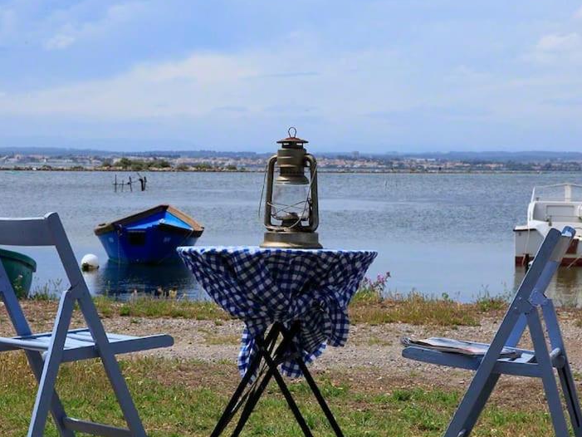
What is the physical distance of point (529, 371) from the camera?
466 centimetres

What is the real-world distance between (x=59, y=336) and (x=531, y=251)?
2695 centimetres

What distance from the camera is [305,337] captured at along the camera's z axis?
5.44 meters

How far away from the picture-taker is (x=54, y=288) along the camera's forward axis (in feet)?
66.4

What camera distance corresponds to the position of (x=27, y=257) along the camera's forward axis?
56.9 feet

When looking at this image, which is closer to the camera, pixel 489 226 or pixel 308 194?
pixel 308 194

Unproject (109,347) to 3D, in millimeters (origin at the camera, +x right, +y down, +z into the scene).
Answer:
(-808, 574, 4776)

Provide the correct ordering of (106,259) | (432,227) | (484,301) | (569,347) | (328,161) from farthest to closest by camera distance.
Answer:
1. (432,227)
2. (106,259)
3. (484,301)
4. (569,347)
5. (328,161)

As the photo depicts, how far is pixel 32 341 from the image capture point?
4.85 m

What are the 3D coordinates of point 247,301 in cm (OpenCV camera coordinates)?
(-21, 39, 513)

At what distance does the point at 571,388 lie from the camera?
16.1 feet

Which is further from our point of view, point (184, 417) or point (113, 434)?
point (184, 417)

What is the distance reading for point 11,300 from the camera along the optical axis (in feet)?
16.6

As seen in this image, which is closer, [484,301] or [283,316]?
[283,316]

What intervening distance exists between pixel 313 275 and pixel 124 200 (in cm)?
7413

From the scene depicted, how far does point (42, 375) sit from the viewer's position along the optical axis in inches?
179

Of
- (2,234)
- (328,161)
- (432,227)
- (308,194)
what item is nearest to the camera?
(2,234)

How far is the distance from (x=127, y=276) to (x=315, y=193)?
76.7 ft

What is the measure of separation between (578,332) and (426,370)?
10.8 ft

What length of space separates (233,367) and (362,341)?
2.24m

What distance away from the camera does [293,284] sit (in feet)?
16.7

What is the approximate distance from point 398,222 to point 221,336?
43442 millimetres

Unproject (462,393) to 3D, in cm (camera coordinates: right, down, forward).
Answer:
(124, 126, 776)
